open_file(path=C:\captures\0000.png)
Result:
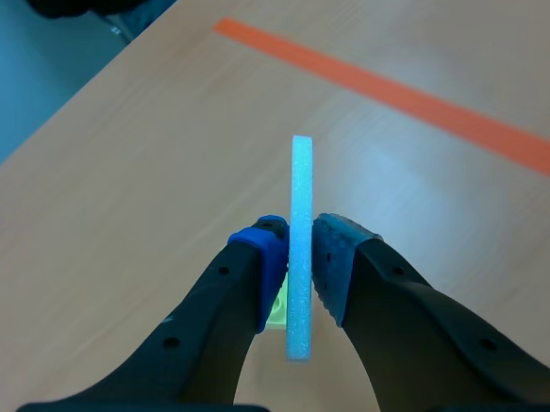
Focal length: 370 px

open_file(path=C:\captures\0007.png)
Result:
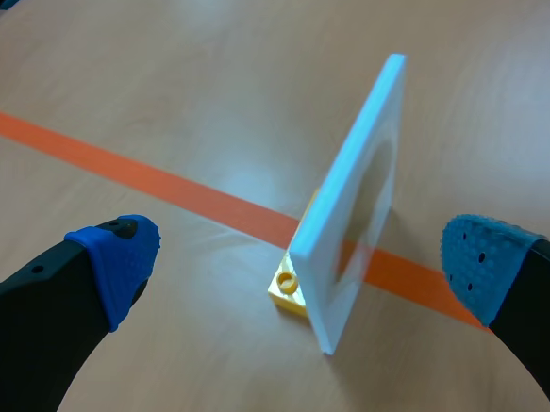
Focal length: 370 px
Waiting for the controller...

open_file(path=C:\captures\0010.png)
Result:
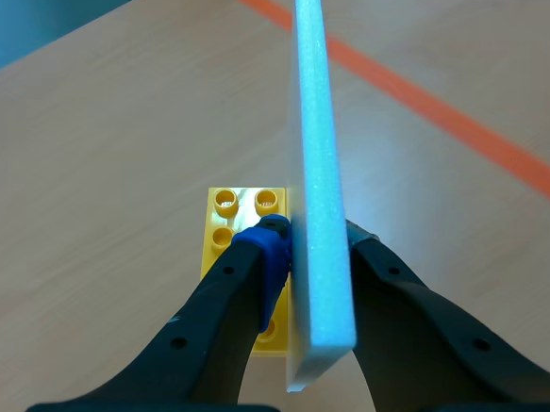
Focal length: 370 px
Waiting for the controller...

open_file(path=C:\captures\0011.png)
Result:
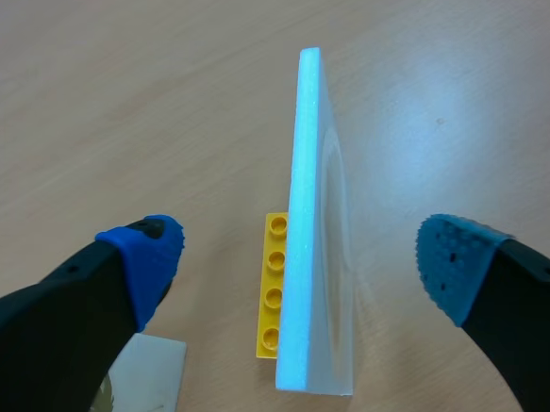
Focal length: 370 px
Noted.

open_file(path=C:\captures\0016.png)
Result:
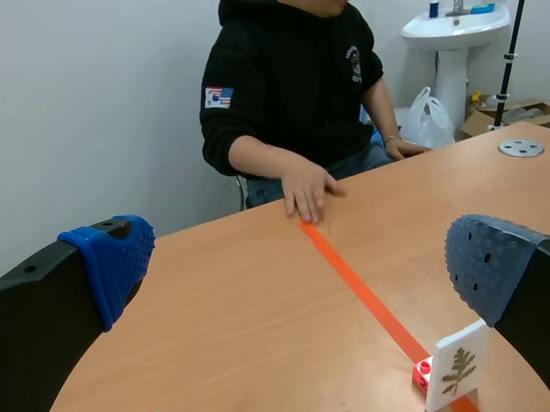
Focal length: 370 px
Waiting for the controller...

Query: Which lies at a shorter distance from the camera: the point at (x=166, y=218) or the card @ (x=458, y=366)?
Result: The card @ (x=458, y=366)
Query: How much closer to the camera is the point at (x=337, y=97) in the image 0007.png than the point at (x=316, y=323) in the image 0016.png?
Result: 7.1 inches
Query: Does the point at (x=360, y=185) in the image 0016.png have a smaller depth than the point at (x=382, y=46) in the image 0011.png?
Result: No
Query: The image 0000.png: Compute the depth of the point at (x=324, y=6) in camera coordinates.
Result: 12.5 inches
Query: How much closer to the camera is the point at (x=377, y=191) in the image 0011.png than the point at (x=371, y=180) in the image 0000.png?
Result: 1.8 inches
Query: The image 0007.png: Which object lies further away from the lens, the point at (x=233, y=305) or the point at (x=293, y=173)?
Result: The point at (x=293, y=173)
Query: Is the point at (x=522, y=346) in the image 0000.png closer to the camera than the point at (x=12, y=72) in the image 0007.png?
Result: Yes
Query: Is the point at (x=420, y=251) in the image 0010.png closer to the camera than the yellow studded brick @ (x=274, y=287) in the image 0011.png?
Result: No
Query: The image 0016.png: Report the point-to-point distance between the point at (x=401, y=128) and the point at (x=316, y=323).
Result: 73.2 inches
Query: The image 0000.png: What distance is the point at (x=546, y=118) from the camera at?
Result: 8.0 inches
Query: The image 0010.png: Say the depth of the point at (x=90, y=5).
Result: 30.4 inches
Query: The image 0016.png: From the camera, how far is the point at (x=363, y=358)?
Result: 15.0 inches
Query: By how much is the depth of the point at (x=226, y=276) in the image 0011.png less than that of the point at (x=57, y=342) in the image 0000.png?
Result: 3.0 inches
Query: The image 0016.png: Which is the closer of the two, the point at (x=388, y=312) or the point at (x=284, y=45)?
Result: The point at (x=388, y=312)
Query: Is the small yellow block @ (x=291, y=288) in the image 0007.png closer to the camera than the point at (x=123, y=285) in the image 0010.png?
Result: Yes
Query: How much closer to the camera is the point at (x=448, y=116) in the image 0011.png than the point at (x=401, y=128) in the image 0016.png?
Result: 74.4 inches
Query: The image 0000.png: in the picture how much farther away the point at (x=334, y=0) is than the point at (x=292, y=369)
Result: 5.0 inches
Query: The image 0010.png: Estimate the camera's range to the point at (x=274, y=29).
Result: 12.7 inches
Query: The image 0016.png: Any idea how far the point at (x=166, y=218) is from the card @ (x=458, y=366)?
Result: 35.7 inches
